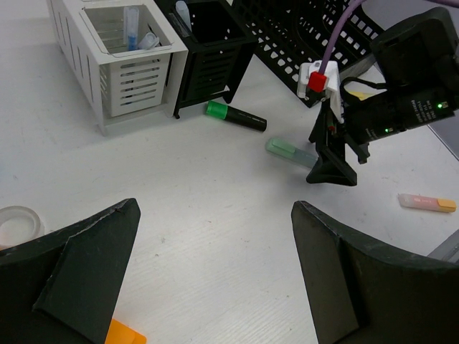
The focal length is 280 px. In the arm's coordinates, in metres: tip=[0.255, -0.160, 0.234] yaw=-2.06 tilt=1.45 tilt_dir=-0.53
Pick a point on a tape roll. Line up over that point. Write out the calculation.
Tape roll: at (16, 223)
Spot straight below the gripper: (163, 283)
Error right in the image ≈ -0.170 m
Error up in the image ≈ 0.051 m
Image right, in the arm's axes = (cos(yaw), sin(yaw)) = (cos(-2.06), sin(-2.06)) = (-0.470, -0.883)
Image up, in the arm's axes = (-sin(yaw), cos(yaw)) = (0.883, -0.470)
Move = error right × image right + error up × image up = -0.170 × (-0.470, -0.883) + 0.051 × (0.883, -0.470) = (0.125, 0.126) m
New position = tip + move = (0.255, -0.160) + (0.125, 0.126) = (0.380, -0.034) m
Length of the move = √(0.125² + 0.126²) = 0.177 m
Lined up to begin with (within 0.02 m)? 0.177 ≥ 0.02, so no
